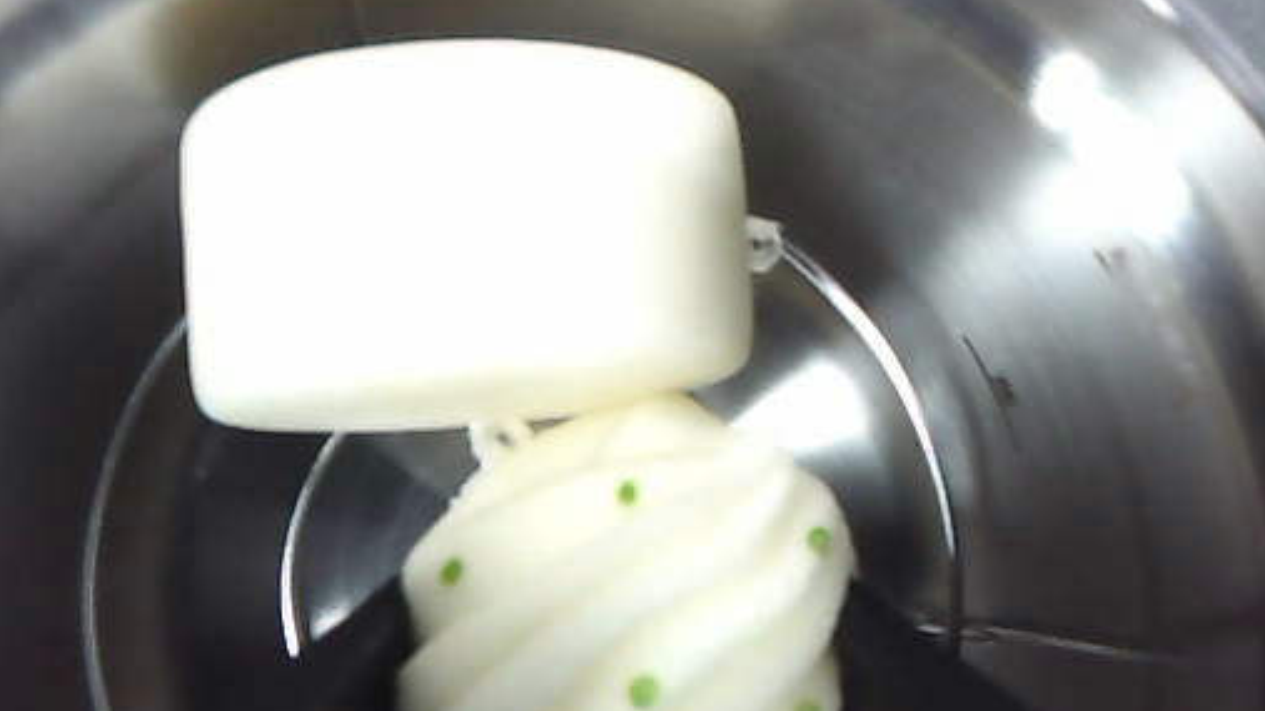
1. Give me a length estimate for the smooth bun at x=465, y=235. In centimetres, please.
5.5 centimetres
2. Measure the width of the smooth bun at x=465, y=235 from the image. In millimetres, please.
36 millimetres
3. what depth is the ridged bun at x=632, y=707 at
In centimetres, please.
9.7 centimetres
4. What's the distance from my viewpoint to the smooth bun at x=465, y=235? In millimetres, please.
102 millimetres
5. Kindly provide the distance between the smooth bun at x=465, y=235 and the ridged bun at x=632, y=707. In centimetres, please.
4.4 centimetres
